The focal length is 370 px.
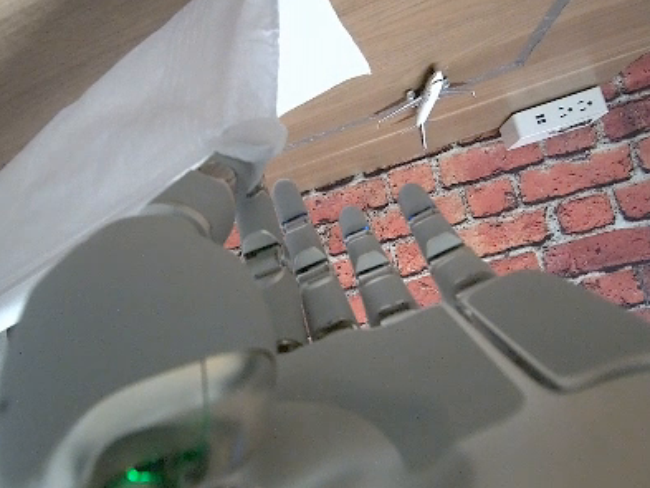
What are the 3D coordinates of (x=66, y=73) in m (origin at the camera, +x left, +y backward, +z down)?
(0.199, -0.258, -0.120)

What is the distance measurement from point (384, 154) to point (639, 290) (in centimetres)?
50.6

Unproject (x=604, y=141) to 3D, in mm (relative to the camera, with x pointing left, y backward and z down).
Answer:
(-513, -753, -176)

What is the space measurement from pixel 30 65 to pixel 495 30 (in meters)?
0.43

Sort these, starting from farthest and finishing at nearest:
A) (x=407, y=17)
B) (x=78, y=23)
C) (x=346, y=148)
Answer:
(x=346, y=148)
(x=407, y=17)
(x=78, y=23)

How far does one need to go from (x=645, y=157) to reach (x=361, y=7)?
0.71 metres

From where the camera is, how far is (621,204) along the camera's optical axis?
0.75 m

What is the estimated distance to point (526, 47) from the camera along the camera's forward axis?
18.19 inches

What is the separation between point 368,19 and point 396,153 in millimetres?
415

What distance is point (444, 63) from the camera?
0.43m

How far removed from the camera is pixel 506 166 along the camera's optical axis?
76.8 cm

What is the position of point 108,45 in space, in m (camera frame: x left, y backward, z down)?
(0.158, -0.248, -0.133)

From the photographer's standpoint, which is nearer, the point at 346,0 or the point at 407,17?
the point at 346,0

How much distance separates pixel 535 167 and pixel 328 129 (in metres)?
0.47

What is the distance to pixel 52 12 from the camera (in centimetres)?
20.8

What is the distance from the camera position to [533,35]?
0.44m

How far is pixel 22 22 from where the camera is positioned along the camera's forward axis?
0.679 ft

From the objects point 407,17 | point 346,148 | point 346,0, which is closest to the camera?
point 346,0

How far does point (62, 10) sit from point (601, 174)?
863 mm

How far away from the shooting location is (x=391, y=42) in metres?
0.36

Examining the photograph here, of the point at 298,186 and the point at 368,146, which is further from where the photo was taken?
the point at 298,186

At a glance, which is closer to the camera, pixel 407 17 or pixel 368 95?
pixel 407 17

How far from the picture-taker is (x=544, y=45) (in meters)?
0.47
